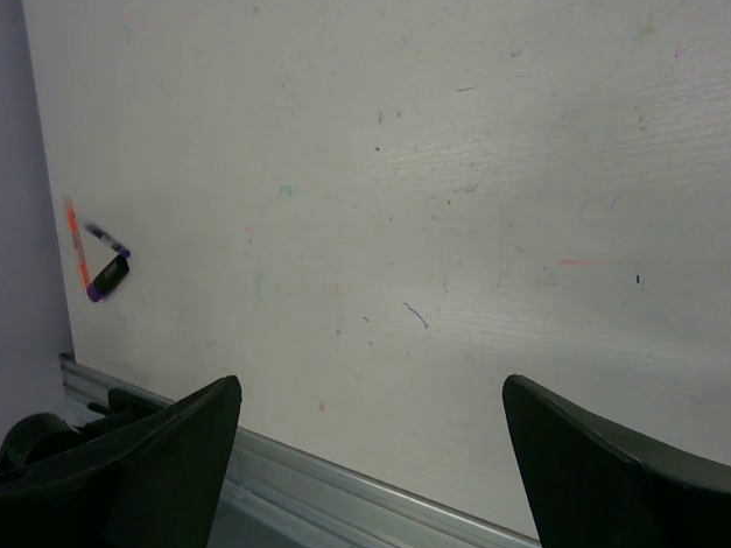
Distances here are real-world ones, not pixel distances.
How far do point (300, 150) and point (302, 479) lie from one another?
0.933 feet

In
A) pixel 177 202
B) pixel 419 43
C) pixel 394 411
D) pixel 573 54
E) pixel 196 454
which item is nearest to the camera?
pixel 196 454

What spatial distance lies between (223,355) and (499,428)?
294 millimetres

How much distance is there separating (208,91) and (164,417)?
0.385 m

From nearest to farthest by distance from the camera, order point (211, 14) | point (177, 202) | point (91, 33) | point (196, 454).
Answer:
point (196, 454) → point (211, 14) → point (177, 202) → point (91, 33)

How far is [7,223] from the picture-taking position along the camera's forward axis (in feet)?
2.310

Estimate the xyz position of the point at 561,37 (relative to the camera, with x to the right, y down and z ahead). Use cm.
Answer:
(10.0, -12.0, 23.1)

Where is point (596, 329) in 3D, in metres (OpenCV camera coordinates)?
(0.123, 0.029, 0.239)

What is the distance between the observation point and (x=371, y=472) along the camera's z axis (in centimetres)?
35.7

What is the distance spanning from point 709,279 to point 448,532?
0.233 metres

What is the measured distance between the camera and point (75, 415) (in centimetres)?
76.4

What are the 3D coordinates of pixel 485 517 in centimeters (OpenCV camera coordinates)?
(7.9, 16.1, 29.6)

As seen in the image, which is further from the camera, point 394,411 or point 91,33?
point 91,33

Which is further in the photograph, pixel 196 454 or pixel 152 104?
pixel 152 104

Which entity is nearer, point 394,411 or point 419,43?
point 419,43

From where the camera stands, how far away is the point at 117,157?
554 millimetres

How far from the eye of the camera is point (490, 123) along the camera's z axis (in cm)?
26.1

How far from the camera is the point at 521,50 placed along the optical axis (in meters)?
0.245

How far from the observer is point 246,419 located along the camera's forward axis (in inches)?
17.96

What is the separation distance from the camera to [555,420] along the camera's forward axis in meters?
0.105

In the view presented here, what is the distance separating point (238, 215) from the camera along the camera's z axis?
1.376ft

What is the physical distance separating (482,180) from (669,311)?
12.0cm

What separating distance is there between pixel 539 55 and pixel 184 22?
0.347m
